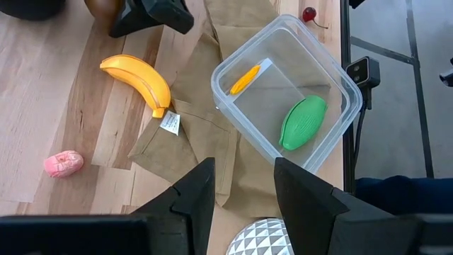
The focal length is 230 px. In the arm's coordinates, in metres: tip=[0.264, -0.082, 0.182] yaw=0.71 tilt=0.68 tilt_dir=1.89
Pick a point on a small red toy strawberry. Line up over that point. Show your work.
Small red toy strawberry: pixel (308, 14)
Where the gripper would land: (191, 184)
Gap right in the picture ≈ 0.196 m
Gap up in the picture ≈ 0.296 m
Picture right, in the arm's axes = (cos(yaw), sin(yaw)) = (cos(0.71), sin(0.71)) = (0.758, 0.652)
Picture up, in the arm's axes = (-sin(yaw), cos(yaw)) = (-0.652, 0.758)
Move = gap right × picture right + gap up × picture up = 0.196 × (0.758, 0.652) + 0.296 × (-0.652, 0.758) = (-0.044, 0.352) m
Target = tip + move = (0.264, -0.082) + (-0.044, 0.352) = (0.220, 0.270) m
Length of the move = √((-0.044)² + 0.352²) = 0.355 m
Lined up before moving (within 0.02 m)? 0.355 ≥ 0.02, so no
